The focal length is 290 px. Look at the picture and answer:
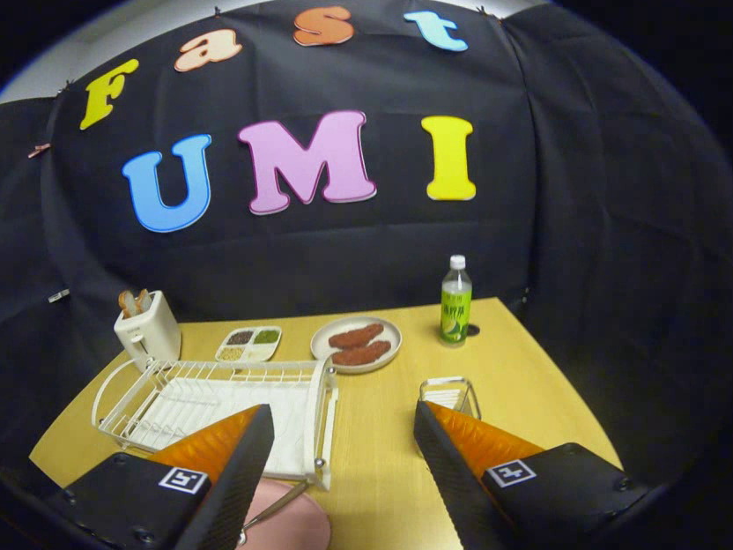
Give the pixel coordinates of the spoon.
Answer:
(273, 507)

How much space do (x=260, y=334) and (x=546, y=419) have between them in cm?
66.7

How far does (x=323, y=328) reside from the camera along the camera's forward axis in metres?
0.668

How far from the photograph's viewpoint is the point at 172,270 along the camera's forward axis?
74.6 cm

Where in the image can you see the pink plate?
(289, 538)

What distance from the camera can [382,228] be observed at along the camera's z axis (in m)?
0.806

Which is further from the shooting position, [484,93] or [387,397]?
[484,93]

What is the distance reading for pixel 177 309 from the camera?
2.604ft

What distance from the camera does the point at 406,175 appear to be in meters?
0.764

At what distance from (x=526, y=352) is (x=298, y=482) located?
0.517m

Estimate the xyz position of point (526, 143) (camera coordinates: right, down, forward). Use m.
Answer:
(0.548, -0.519, 0.770)

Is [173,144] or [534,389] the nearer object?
[534,389]

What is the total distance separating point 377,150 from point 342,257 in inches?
14.36

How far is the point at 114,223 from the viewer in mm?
651

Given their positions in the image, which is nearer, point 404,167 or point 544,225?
point 404,167

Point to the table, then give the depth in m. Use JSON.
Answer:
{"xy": [381, 476], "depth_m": 0.301}

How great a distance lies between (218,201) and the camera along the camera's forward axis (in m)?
0.704

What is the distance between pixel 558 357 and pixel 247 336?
3.345 ft

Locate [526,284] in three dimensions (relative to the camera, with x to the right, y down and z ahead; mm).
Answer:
(596, 29, 957)

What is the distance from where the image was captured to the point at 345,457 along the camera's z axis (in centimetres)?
34.3
